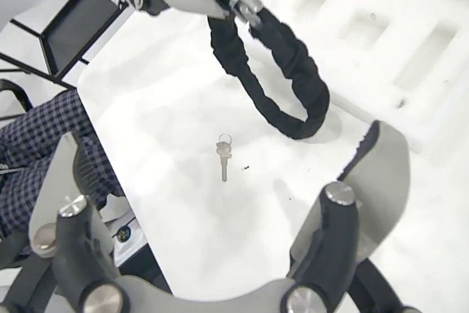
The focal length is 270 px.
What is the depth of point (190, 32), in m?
0.548
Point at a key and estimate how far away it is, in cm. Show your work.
Pixel: (224, 160)
Edge pixels: (224, 133), (224, 181)
Apparent size = 181 - 133 = 48 px
Actual size ≈ 7.7 cm
Distance = focal length · actual size / apparent size = 270 · 7.7 / 48 = 43.3 cm
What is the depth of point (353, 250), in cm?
6.5
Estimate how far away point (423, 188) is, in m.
0.299
